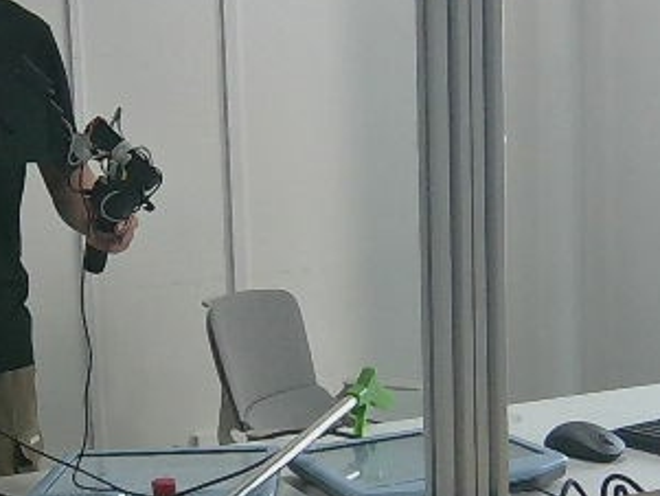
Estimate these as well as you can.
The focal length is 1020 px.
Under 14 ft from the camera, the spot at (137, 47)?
Yep.
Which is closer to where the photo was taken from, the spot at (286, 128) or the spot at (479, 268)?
It's the spot at (479, 268).
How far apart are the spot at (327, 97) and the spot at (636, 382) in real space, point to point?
Approximately 3.6 ft.
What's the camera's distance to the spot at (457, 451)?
Approximately 2.6 ft.
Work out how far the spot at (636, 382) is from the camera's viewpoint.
The spot at (636, 382) sits about 9.0 ft away.
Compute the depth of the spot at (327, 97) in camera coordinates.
The camera is 9.4 ft from the spot at (327, 97).
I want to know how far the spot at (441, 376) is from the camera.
The camera is 2.6 ft from the spot at (441, 376).
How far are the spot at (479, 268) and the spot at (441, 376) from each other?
About 0.3 ft apart.
